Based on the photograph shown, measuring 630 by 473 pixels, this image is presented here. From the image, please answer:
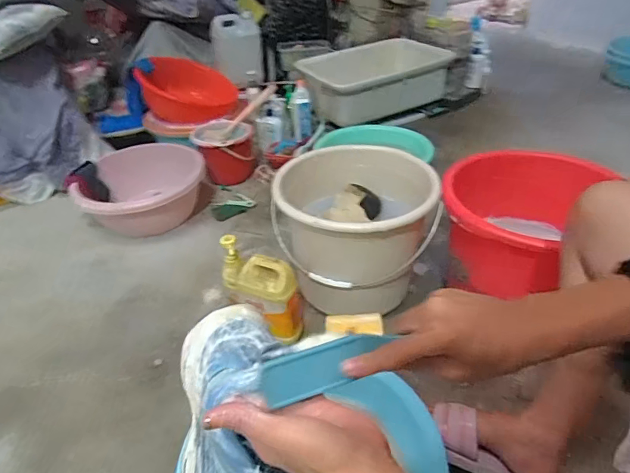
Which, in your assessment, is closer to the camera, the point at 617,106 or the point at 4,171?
the point at 4,171

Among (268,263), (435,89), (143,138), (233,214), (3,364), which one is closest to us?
(268,263)

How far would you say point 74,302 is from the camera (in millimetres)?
1061

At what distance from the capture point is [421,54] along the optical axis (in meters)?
1.86

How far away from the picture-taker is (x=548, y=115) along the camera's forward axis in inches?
73.40

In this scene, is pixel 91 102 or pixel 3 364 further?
pixel 91 102

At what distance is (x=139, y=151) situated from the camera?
1.34m

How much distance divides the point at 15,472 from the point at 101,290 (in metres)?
0.47

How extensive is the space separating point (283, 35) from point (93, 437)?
180.9 cm

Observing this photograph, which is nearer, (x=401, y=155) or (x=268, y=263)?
(x=268, y=263)

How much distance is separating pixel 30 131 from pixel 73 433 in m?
1.01

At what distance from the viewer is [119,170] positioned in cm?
133.3

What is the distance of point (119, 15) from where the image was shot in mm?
2027

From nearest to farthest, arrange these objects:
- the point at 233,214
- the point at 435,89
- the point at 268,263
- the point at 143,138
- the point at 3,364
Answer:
the point at 268,263 → the point at 3,364 → the point at 233,214 → the point at 143,138 → the point at 435,89

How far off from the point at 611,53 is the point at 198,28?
1755 millimetres

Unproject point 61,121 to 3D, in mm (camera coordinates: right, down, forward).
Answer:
(-823, -374, 1413)

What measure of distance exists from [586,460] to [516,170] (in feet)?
1.82

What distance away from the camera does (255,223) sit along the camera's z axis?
1298 millimetres

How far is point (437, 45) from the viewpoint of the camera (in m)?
1.86

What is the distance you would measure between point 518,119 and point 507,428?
1480 mm

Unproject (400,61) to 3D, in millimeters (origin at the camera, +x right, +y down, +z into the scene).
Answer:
(366, -749, 1864)

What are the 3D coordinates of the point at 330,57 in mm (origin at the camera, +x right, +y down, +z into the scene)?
(66, -752, 1828)

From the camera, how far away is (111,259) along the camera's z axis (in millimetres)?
1199
